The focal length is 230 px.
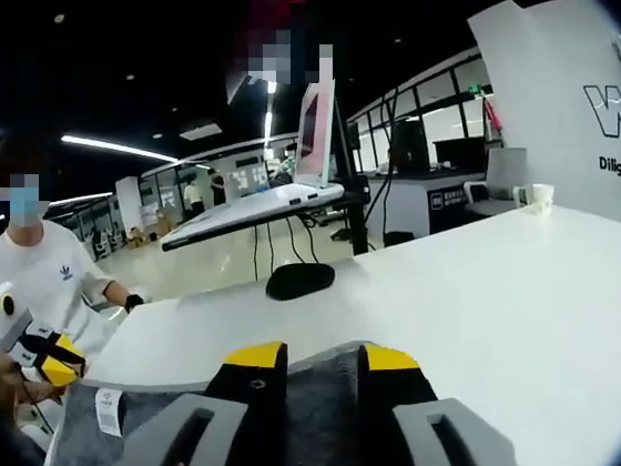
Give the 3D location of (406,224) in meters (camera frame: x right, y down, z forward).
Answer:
(0.901, -0.081, 2.085)

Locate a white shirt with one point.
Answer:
(42, 277)

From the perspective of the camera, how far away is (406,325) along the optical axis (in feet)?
0.693

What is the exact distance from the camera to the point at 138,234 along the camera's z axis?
15.999 feet

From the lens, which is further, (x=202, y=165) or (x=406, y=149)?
(x=202, y=165)

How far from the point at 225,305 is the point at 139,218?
244.35 inches

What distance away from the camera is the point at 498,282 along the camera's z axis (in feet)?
0.745

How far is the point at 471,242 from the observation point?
0.366 metres

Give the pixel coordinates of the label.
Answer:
[109, 411]

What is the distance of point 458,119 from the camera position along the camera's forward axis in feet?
8.876

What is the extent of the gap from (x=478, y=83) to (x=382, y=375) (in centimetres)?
367.7

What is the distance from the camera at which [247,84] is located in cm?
50.0

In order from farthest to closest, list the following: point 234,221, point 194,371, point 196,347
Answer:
point 234,221 > point 196,347 > point 194,371

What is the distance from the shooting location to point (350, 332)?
0.730 feet

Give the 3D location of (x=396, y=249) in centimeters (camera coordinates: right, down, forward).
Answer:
(16.1, 3.0, 41.9)

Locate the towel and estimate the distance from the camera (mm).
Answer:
[319, 427], 112 mm

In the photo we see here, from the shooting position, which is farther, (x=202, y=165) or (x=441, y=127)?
(x=202, y=165)

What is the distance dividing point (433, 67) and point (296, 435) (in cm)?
431.2

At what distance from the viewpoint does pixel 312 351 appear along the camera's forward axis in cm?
20.5

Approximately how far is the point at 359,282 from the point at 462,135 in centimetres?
359.3
